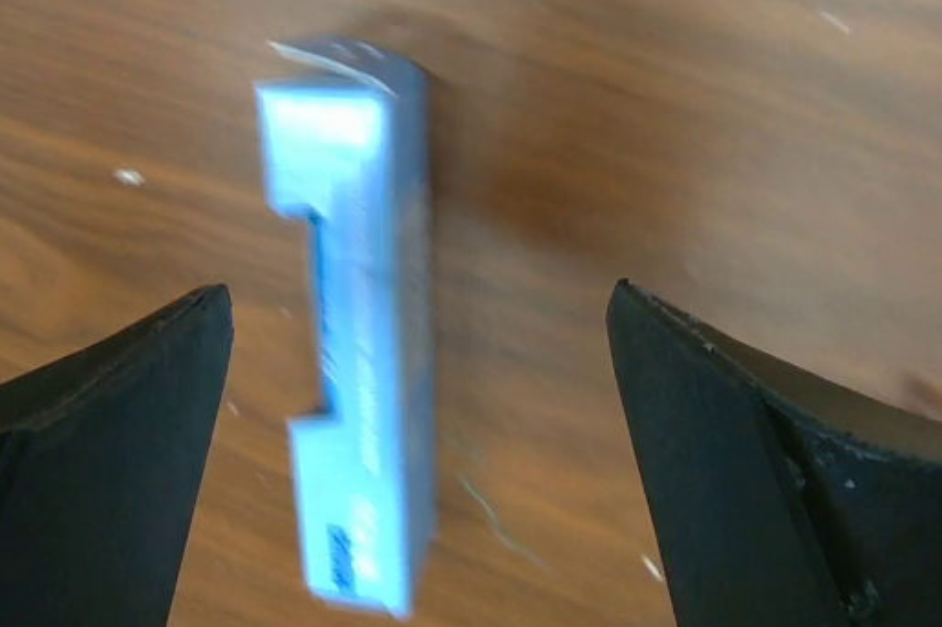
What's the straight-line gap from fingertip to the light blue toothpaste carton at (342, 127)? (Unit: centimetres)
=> About 4.6 cm.
